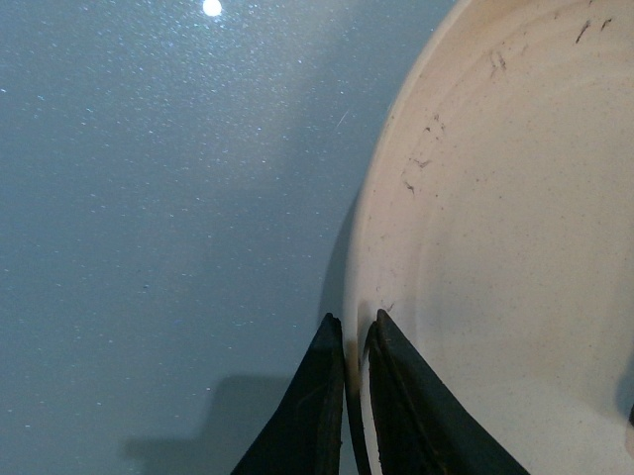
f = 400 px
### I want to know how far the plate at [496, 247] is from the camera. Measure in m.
0.118 m

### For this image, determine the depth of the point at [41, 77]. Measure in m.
0.108 m

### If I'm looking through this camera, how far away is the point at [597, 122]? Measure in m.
0.132 m

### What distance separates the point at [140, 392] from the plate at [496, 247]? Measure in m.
0.114 m

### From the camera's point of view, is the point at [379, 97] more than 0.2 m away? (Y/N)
N

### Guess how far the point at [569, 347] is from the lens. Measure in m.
0.126 m

